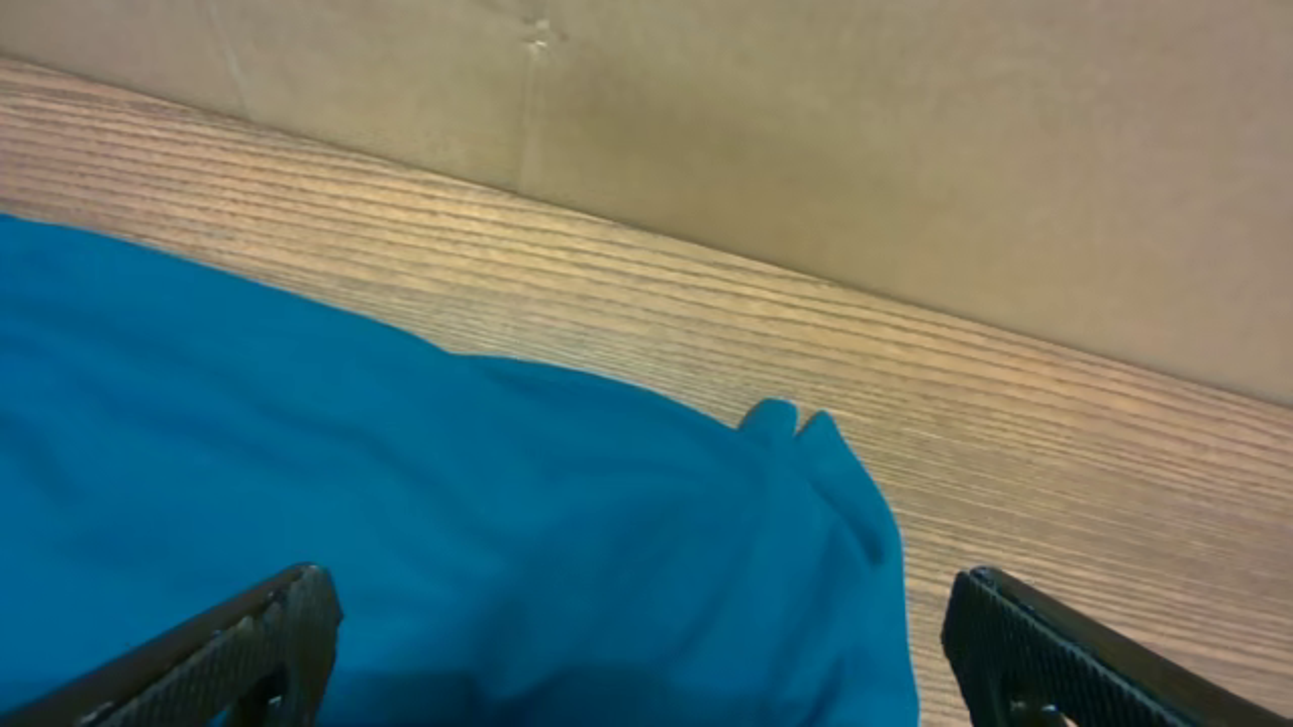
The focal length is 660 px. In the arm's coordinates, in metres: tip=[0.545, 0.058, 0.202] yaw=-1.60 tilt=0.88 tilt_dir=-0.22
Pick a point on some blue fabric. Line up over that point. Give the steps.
Blue fabric: pixel (613, 562)
Where the gripper would land: (533, 638)
Offset right in the picture ~ 0.033 m
Offset up in the picture ~ 0.032 m
Picture right, in the arm's axes = (cos(yaw), sin(yaw)) = (cos(-1.60), sin(-1.60)) = (-0.029, -1.000)
Picture up, in the arm's axes = (-sin(yaw), cos(yaw)) = (1.000, -0.029)
Move = offset right * picture right + offset up * picture up = 0.033 * (-0.029, -1.000) + 0.032 * (1.000, -0.029) = (0.031, -0.034) m
Target = tip + move = (0.545, 0.058) + (0.031, -0.034) = (0.576, 0.024) m
Length of the move = sqrt(0.031**2 + (-0.034)**2) = 0.046 m
Lined up already (within 0.02 m)? 0.046 >= 0.02, so no
